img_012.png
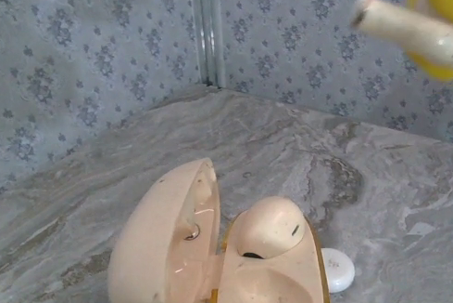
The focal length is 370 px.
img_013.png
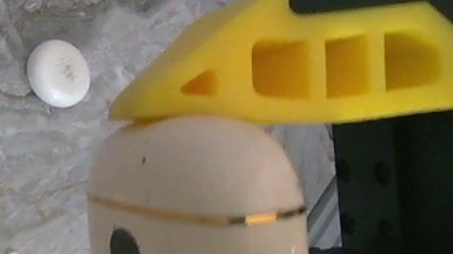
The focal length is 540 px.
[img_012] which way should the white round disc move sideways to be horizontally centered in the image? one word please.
left

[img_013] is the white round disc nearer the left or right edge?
left

